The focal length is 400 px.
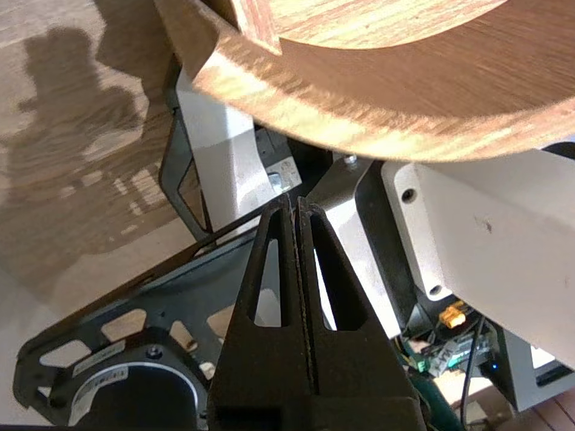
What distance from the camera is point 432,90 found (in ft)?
0.617

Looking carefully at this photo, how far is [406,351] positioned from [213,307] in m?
0.194

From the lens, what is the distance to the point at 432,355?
1.190 feet

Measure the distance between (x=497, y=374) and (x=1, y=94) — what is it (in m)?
0.840

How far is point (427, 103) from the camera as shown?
0.570 feet

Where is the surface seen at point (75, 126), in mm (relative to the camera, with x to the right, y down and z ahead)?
(-405, -169, 726)

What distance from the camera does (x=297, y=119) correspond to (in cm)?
13.5

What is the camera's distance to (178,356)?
28.8cm

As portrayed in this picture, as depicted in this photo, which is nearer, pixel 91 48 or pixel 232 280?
pixel 232 280

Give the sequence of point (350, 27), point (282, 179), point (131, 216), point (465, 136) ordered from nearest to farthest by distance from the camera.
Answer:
point (465, 136) < point (350, 27) < point (282, 179) < point (131, 216)

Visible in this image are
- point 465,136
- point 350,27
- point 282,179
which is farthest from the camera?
point 282,179

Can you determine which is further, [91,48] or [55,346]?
[91,48]

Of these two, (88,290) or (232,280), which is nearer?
(232,280)

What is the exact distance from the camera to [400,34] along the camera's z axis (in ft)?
0.791

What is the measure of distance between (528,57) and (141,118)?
69.5 centimetres

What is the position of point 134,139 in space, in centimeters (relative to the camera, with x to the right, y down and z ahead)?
(-30.7, -15.3, 77.3)

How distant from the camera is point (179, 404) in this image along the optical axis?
0.879ft

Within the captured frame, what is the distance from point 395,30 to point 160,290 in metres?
0.230

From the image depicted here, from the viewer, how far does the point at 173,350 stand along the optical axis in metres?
0.289

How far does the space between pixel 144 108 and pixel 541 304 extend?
28.15 inches

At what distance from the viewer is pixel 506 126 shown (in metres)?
0.170

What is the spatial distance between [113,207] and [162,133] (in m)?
0.203

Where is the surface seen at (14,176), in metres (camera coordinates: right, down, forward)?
(-0.537, -0.078, 0.739)
